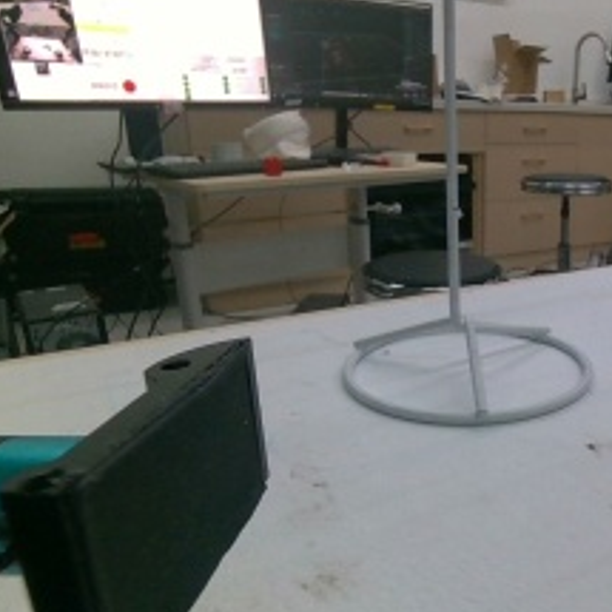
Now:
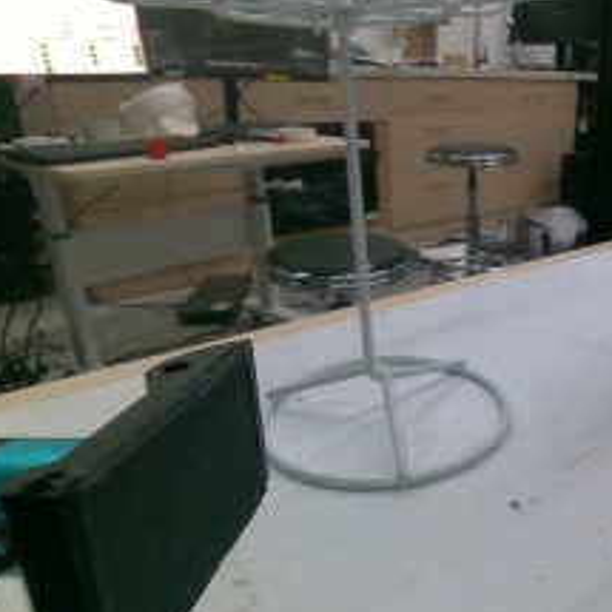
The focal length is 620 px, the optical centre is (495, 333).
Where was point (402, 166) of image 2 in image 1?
[497, 196]
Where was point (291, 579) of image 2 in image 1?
[367, 486]
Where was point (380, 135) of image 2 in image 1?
[477, 165]
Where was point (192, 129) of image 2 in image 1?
[305, 152]
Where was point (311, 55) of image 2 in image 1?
[417, 86]
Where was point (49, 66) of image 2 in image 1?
[188, 94]
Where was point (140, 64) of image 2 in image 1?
[265, 93]
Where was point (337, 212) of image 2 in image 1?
[432, 238]
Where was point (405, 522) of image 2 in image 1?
[480, 452]
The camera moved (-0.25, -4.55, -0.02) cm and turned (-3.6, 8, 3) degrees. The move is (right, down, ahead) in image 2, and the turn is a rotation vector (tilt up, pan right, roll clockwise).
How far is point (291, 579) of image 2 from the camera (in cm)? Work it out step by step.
Match in image 1: (367, 486)
Lens distortion: small
Without the rotation = (367, 486) rotated by (3.6, -8, -3) degrees = (284, 459)
Disparity in y = 459 - 579 = -120 px
Pixels from centre = 459 - 333 = 126 px
Depth = (focal length * move down - pixels from centre * move ahead) / disparity = (620 * (-4.55) - 126 * (-0.02)) / (-120) = (-2821 - (-2.52)) / (-120) = -2818.48 / (-120) = 23.5 cm
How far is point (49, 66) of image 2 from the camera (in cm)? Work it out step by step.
Match in image 1: (188, 94)
Lens distortion: small
Without the rotation = (188, 94) rotated by (3.6, -8, -3) degrees = (45, 45)
Disparity in y = 45 - 66 = -21 px
Pixels from centre = 45 - 333 = -288 px
Depth = (focal length * move down - pixels from centre * move ahead) / disparity = (620 * (-4.55) - (-288) * (-0.02)) / (-21) = (-2821 - 5.76) / (-21) = -2826.76 / (-21) = 134.6 cm
